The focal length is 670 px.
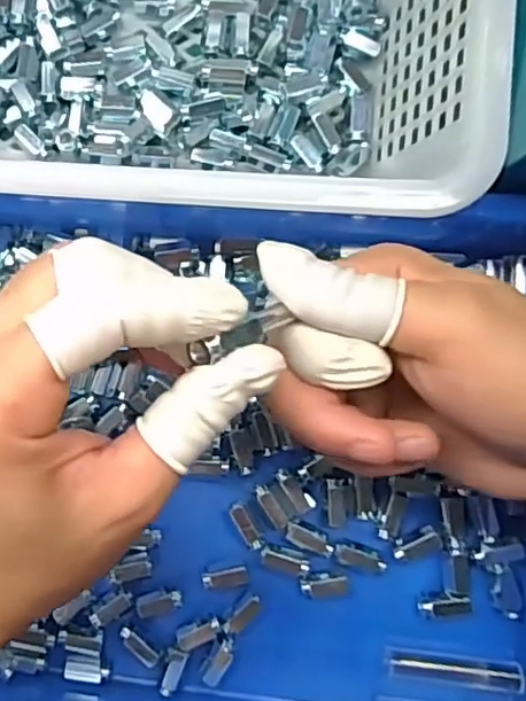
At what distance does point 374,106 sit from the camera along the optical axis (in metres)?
0.335

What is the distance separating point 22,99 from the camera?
311 mm

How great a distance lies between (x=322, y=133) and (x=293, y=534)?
19.2 centimetres

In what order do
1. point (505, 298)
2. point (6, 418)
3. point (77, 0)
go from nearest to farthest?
point (6, 418) < point (505, 298) < point (77, 0)

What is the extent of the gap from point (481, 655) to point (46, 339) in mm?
272

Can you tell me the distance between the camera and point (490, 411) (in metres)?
0.206

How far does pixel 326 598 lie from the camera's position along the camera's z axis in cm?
33.0

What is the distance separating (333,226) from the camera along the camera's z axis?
0.323 metres

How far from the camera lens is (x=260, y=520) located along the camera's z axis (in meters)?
0.329

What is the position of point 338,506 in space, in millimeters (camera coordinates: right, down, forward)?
(31, 72, 331)

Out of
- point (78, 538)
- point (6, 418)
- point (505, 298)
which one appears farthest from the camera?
point (505, 298)

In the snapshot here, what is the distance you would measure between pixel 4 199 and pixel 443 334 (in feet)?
0.701

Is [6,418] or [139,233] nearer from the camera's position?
[6,418]

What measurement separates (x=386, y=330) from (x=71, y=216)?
7.14 inches

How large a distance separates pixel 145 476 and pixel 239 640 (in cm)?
17.9

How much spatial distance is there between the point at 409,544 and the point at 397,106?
0.201 meters

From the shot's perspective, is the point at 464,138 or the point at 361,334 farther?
the point at 464,138

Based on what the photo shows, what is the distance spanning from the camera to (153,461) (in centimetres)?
18.0

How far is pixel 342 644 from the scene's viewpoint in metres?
0.333

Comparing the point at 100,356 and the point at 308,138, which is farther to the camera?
the point at 308,138

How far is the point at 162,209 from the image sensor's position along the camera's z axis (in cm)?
31.7

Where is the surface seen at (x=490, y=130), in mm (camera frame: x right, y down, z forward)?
(81, -82, 263)

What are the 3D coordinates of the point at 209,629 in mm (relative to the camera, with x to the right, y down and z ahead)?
(-28, 131, 324)
